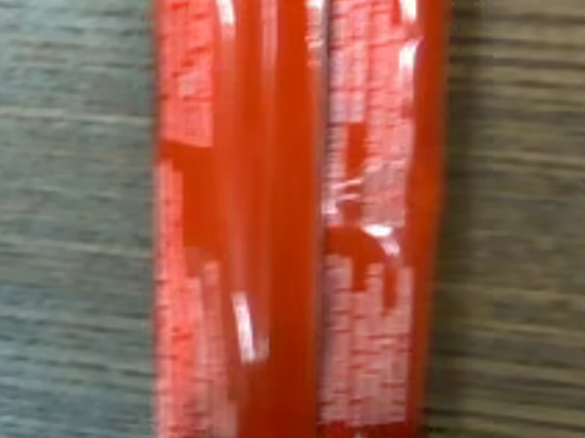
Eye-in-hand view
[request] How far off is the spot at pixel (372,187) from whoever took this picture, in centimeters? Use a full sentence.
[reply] The spot at pixel (372,187) sits 8.4 centimeters from the camera.
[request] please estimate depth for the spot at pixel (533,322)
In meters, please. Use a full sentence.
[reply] The spot at pixel (533,322) is at a depth of 0.097 meters.
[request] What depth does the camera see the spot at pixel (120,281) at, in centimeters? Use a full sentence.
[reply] In this image, the depth of the spot at pixel (120,281) is roughly 10.4 centimeters.
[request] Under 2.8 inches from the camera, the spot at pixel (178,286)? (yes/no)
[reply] no
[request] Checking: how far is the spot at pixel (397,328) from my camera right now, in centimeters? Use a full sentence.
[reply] From the viewpoint of this photo, the spot at pixel (397,328) is 8.9 centimeters away.
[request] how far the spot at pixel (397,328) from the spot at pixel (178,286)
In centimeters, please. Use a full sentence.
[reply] The estimated distance from the spot at pixel (178,286) to the spot at pixel (397,328) is 2.2 centimeters.
